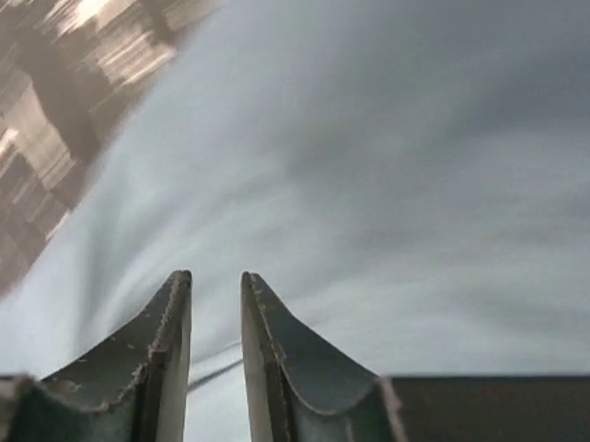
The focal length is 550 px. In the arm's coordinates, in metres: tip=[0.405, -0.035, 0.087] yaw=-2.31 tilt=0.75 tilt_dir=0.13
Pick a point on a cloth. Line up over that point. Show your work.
Cloth: pixel (407, 129)
Where the gripper would land: (332, 197)
Offset right in the picture: about 0.025 m
Offset up in the picture: about 0.031 m
Picture right, in the arm's axes = (cos(yaw), sin(yaw)) = (cos(-2.31), sin(-2.31)) = (-0.674, -0.739)
Picture up, in the arm's axes = (-sin(yaw), cos(yaw)) = (0.739, -0.674)
Move = offset right * picture right + offset up * picture up = 0.025 * (-0.674, -0.739) + 0.031 * (0.739, -0.674) = (0.006, -0.039) m
New position = tip + move = (0.405, -0.035) + (0.006, -0.039) = (0.411, -0.074) m
Distance to move = sqrt(0.006^2 + (-0.039)^2) = 0.039 m
Lined up already (within 0.02 m)? 0.039 >= 0.02, so no
